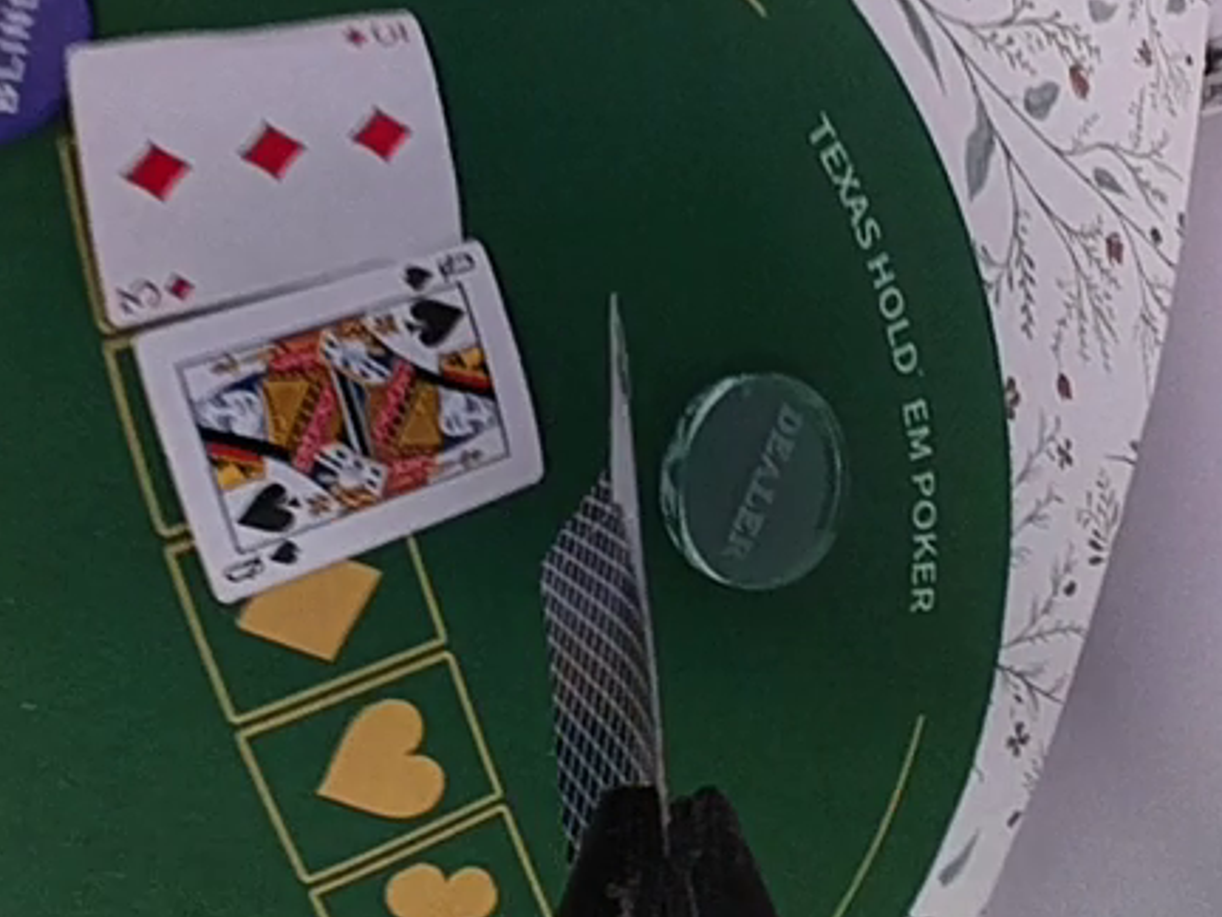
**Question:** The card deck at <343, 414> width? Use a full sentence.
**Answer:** The width across the card deck at <343, 414> works out to 5.9 cm.

